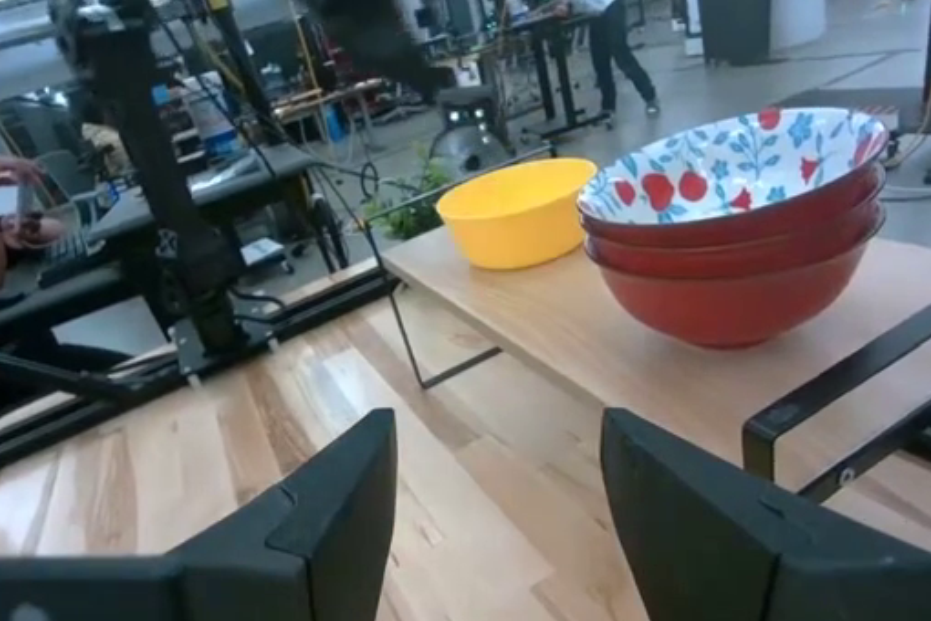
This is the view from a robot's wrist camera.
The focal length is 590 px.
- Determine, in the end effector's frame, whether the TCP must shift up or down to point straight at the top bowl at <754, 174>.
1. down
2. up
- 2. up
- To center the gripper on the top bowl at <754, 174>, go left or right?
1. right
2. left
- 1. right
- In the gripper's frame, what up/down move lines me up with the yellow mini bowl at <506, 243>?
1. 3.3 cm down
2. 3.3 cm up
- 1. 3.3 cm down
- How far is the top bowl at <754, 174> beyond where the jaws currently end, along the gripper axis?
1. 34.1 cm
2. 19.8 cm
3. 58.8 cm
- 2. 19.8 cm
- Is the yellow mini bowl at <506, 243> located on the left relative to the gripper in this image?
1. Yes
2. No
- 2. No
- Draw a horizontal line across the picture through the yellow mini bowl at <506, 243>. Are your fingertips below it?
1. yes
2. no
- 1. yes
